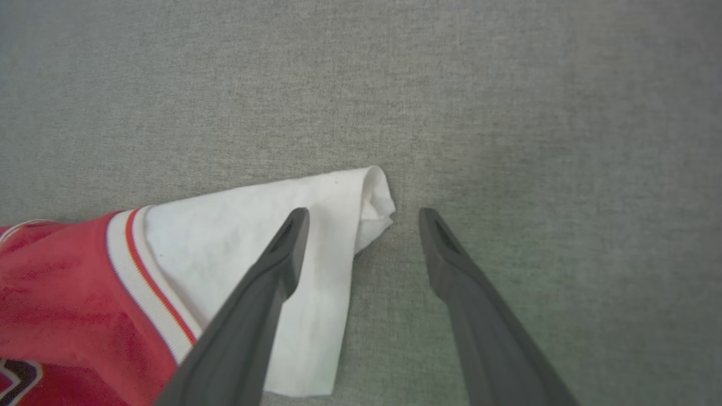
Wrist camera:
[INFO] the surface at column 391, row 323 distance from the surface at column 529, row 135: 9.7 cm
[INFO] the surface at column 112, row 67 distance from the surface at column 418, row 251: 21.8 cm
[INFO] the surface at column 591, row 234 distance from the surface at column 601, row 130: 4.2 cm
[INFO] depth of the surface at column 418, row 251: 11.5 cm
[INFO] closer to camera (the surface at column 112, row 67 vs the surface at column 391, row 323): the surface at column 391, row 323
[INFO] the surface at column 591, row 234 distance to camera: 10.4 cm
